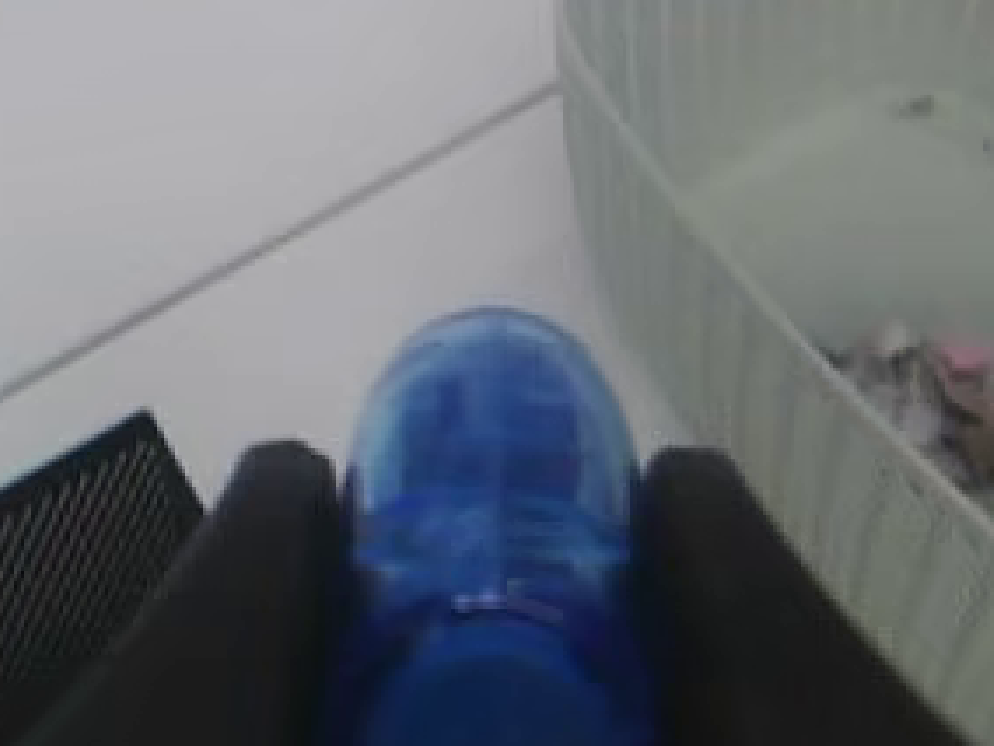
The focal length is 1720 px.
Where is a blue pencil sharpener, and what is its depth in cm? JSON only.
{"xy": [484, 709], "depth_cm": 9.3}
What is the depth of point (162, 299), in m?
0.413
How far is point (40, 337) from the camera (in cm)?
40.5
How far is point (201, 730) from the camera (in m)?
0.083
